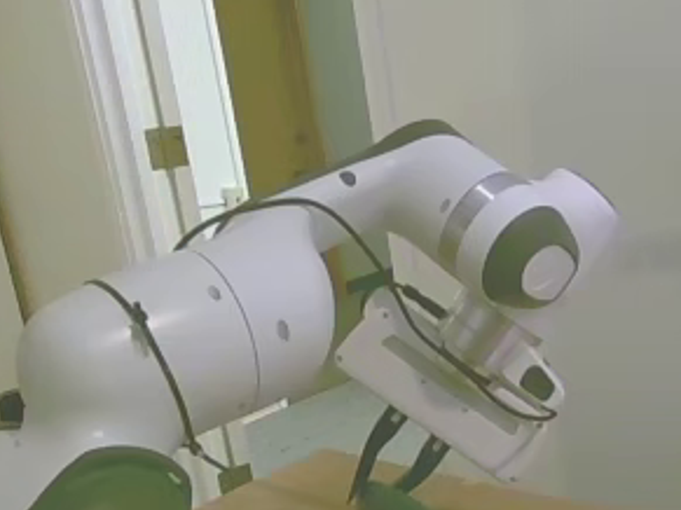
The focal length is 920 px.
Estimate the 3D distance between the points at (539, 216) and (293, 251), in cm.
20.5
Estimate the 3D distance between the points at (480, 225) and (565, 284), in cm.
9.8
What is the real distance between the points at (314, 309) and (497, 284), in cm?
18.2
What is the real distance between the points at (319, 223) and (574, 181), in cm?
22.3
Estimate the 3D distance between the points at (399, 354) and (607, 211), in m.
0.22
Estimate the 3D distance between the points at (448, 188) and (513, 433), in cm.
23.4
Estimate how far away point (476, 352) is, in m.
0.78
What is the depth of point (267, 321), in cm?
52.7
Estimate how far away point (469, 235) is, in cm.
68.7
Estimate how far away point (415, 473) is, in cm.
82.7
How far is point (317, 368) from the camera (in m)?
0.57
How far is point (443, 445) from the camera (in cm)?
82.2
